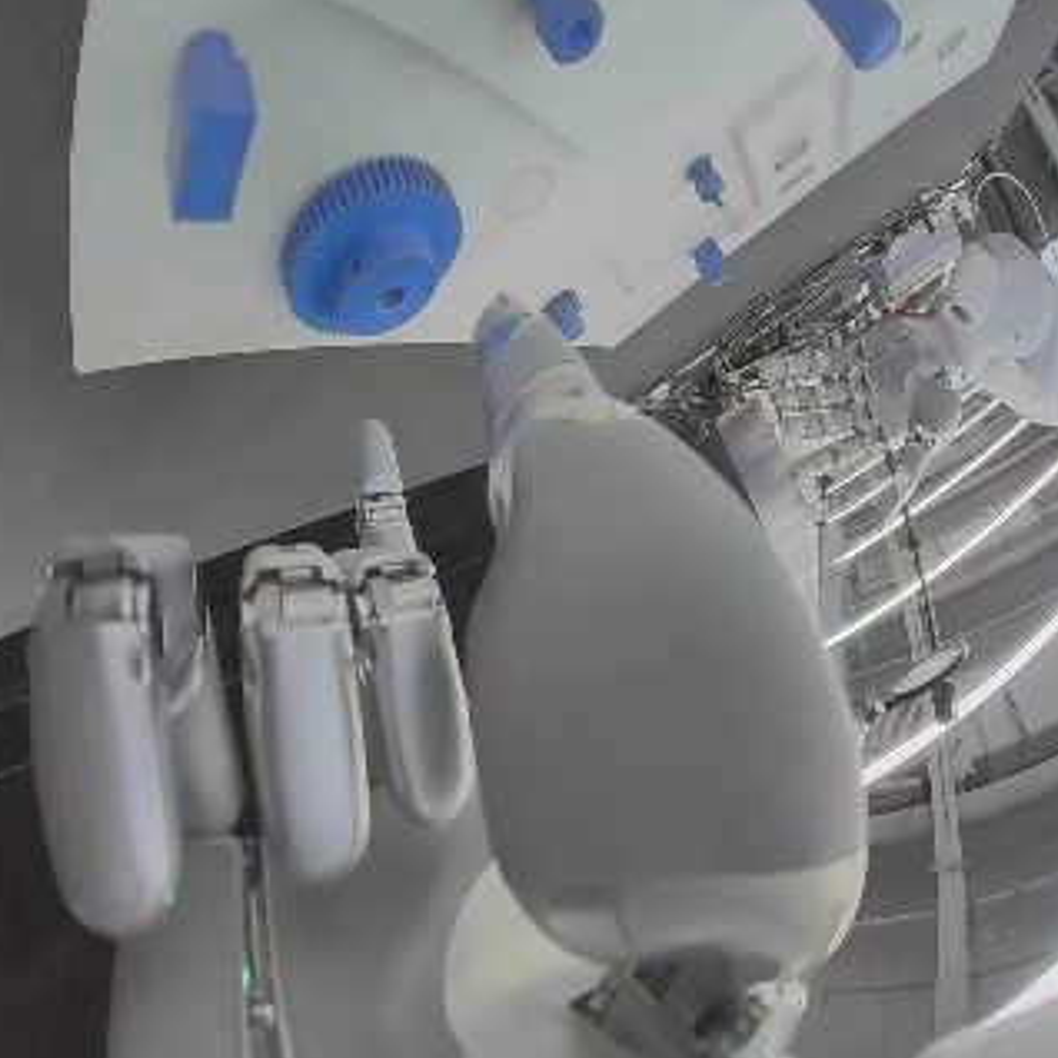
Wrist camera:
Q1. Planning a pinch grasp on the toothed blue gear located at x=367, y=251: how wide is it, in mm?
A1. Looks like 58 mm.

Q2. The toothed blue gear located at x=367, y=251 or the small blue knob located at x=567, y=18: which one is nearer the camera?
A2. It's the small blue knob.

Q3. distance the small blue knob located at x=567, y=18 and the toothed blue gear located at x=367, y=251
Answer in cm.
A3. Roughly 7.5 cm.

